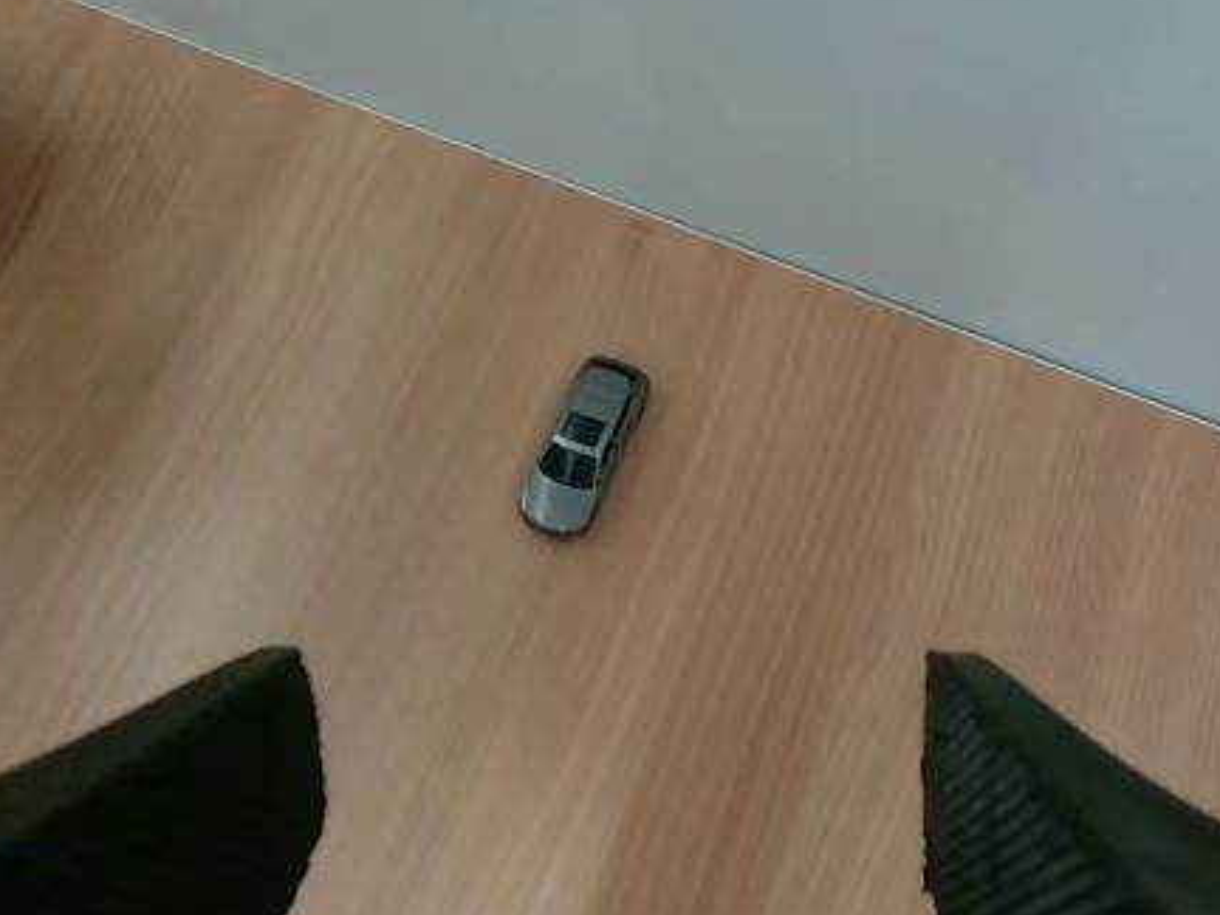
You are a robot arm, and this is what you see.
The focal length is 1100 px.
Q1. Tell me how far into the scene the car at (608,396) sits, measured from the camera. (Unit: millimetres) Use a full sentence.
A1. In camera coordinates, the car at (608,396) has a depth of 381 millimetres.

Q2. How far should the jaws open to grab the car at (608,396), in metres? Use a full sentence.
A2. The true width of the car at (608,396) is 0.024 metres.

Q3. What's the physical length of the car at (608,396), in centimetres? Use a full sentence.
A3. Based on the photo, the length of the car at (608,396) is estimated at 6.3 centimetres.

